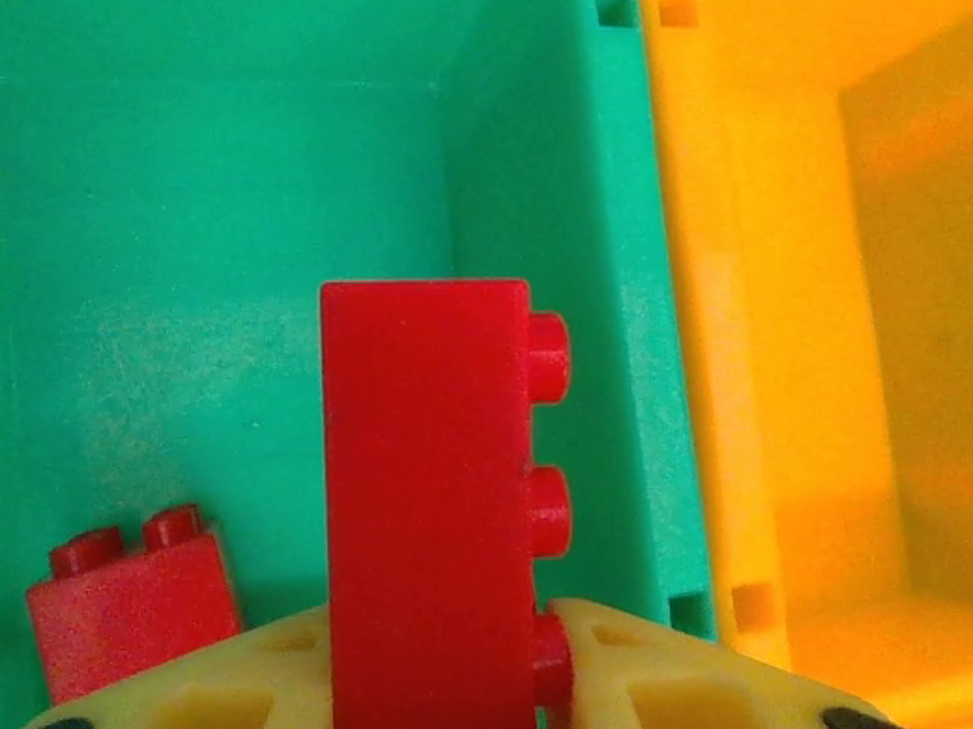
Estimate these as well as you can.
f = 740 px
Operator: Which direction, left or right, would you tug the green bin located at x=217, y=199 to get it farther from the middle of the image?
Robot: left
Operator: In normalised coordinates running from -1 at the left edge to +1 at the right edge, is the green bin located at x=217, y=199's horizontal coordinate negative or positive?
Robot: negative
